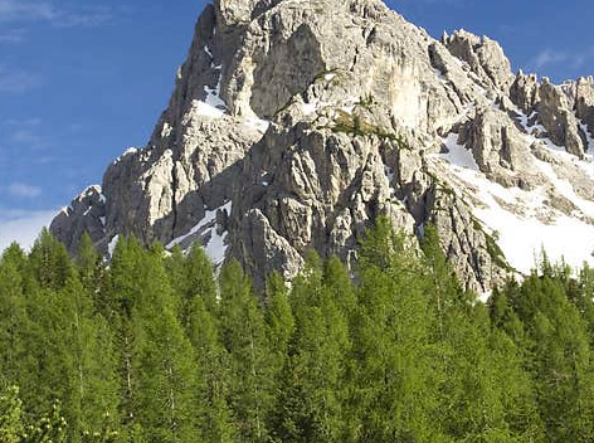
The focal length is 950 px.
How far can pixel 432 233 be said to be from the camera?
57.5 m

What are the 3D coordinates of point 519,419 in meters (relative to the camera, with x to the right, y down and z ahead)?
(11.17, 9.98, 47.51)

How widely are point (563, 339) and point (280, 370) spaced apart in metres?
21.5

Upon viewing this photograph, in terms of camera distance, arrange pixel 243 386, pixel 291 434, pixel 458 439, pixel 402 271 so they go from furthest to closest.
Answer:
pixel 243 386 → pixel 291 434 → pixel 402 271 → pixel 458 439

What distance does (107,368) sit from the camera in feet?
199

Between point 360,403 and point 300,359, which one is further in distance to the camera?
point 300,359

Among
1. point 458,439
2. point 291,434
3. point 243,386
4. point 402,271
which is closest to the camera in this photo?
point 458,439

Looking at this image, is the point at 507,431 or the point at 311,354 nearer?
the point at 507,431

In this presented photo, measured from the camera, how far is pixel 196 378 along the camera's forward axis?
198 ft

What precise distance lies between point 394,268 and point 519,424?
1160cm

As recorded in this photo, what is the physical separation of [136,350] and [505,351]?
25.8 meters

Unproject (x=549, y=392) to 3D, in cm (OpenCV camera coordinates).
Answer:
(1491, 1010, 5568)

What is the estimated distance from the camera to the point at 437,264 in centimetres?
5251

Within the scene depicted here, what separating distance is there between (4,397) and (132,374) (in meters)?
38.9

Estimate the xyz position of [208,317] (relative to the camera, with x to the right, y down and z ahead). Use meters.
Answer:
(-6.80, 7.44, 74.50)

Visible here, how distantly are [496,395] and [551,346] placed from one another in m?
34.2

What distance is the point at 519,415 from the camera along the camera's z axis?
4707cm

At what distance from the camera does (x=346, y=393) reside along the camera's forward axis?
40.4 metres

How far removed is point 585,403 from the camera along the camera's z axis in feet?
166

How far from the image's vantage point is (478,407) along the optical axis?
36.2m

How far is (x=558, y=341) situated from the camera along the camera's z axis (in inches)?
2775

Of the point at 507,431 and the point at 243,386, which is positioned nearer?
the point at 507,431

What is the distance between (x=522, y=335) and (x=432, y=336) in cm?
3835
